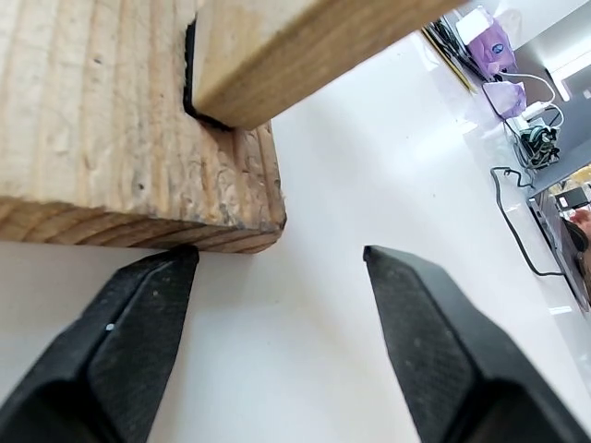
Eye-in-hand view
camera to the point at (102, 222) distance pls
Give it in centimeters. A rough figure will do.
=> 7 cm
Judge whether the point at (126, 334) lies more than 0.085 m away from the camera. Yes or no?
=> No
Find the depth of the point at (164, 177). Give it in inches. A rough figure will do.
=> 3 in
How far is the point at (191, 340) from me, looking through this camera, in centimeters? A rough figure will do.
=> 9 cm
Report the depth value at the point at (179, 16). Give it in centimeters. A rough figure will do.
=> 9 cm
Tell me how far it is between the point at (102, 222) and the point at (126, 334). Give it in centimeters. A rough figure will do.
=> 3 cm
